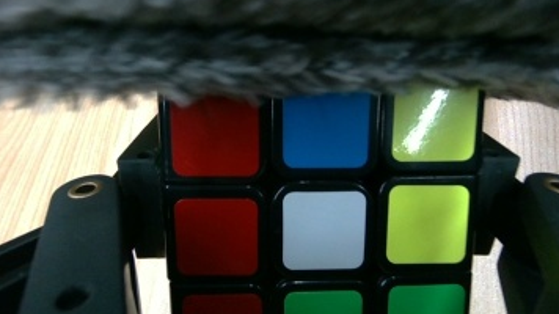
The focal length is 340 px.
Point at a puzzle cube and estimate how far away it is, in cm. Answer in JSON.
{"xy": [322, 214], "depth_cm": 6.7}
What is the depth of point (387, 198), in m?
0.067
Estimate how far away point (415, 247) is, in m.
0.068
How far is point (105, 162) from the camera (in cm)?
20.1
